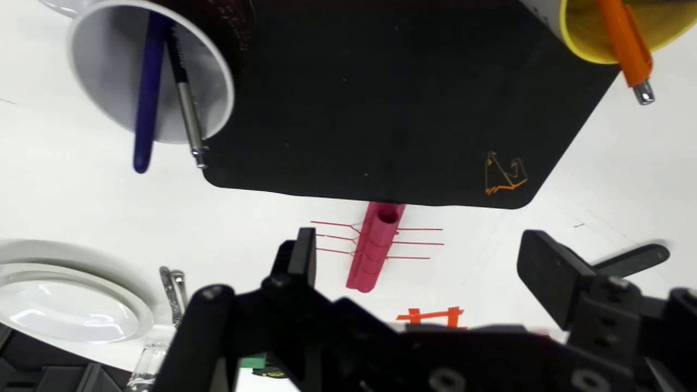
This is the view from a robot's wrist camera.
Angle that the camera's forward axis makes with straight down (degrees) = 45
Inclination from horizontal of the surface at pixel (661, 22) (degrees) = 88
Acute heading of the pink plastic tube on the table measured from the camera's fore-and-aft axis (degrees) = 12
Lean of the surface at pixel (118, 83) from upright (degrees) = 5
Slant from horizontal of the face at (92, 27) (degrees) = 83
